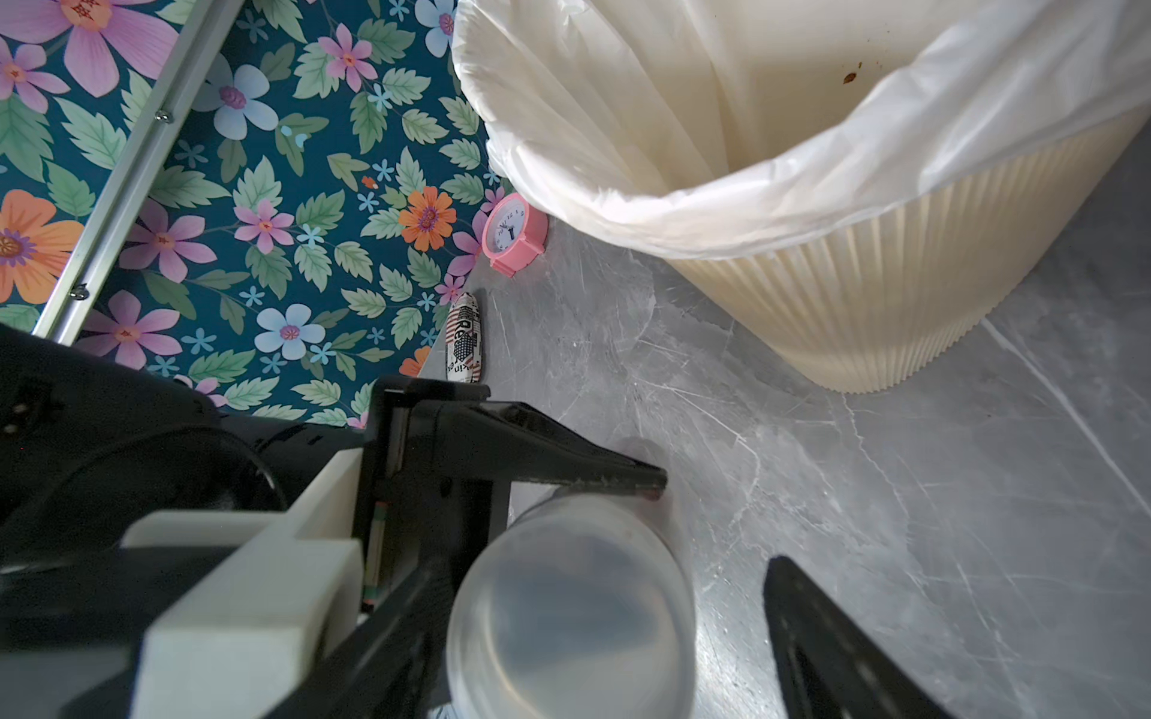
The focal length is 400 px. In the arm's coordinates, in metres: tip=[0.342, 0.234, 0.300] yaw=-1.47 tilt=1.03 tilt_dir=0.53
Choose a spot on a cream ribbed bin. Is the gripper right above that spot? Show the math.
Cream ribbed bin: pixel (861, 301)
Spot straight below the gripper: (811, 560)
Offset right in the picture ≈ 0.068 m
Offset up in the picture ≈ 0.084 m
Picture right, in the arm's axes = (cos(yaw), sin(yaw)) = (cos(-1.47), sin(-1.47)) = (0.101, -0.995)
Picture up, in the arm's axes = (-sin(yaw), cos(yaw)) = (0.995, 0.101)
Move = offset right × picture right + offset up × picture up = 0.068 × (0.101, -0.995) + 0.084 × (0.995, 0.101) = (0.090, -0.059) m
Target = tip + move = (0.342, 0.234) + (0.090, -0.059) = (0.432, 0.175) m
Distance to move = √(0.090² + (-0.059)²) = 0.108 m
Lined up (within 0.02 m)? 0.108 ≥ 0.02, so no
